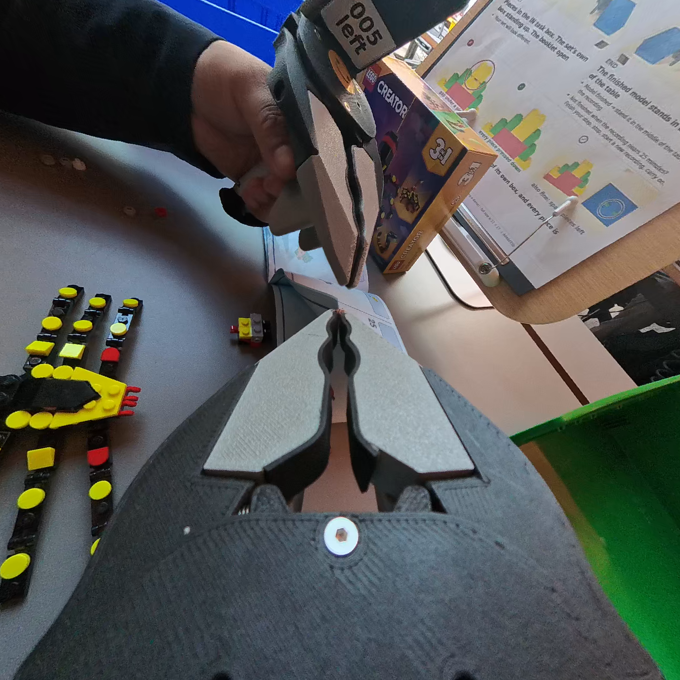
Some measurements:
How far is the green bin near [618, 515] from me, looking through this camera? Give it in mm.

274 millimeters

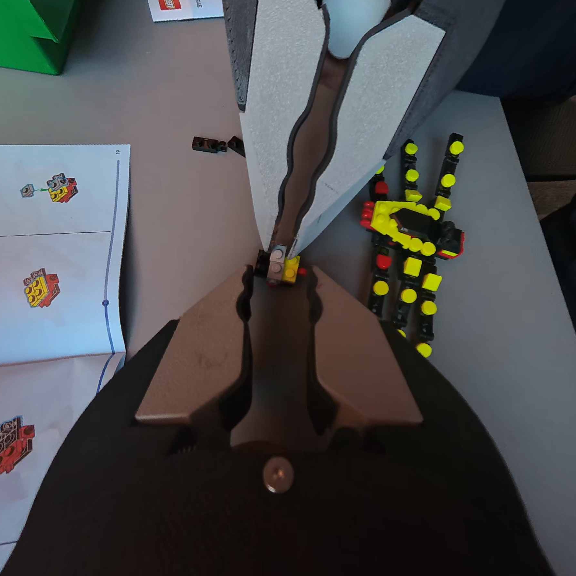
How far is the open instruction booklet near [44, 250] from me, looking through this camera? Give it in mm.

139 millimeters

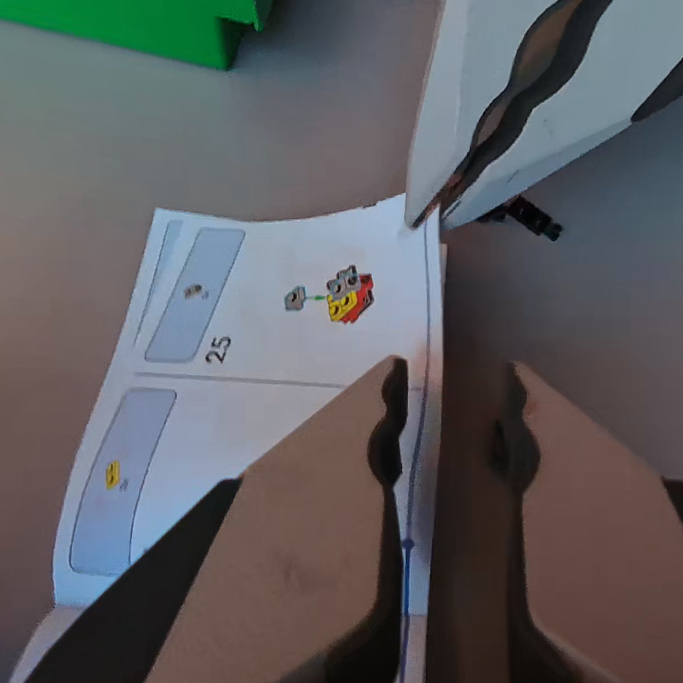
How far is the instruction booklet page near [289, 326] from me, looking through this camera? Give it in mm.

200 millimeters

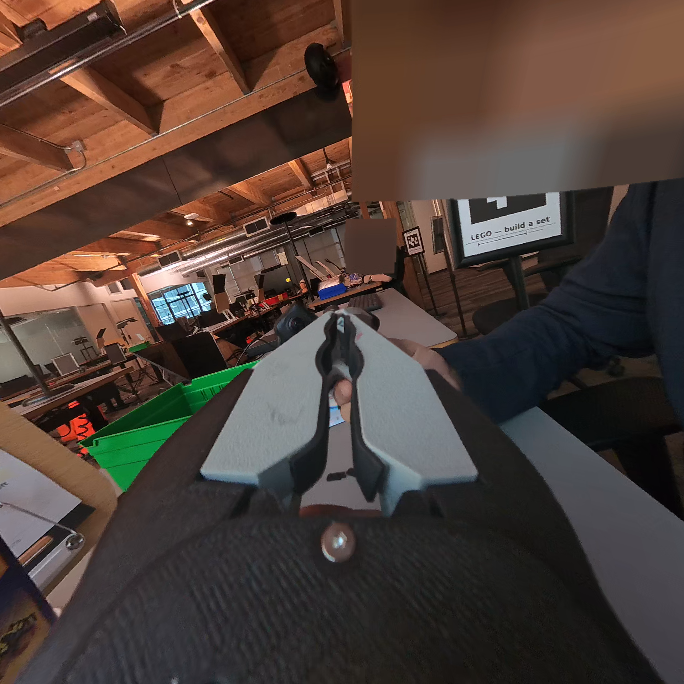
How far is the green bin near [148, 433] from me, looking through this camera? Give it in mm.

389 millimeters

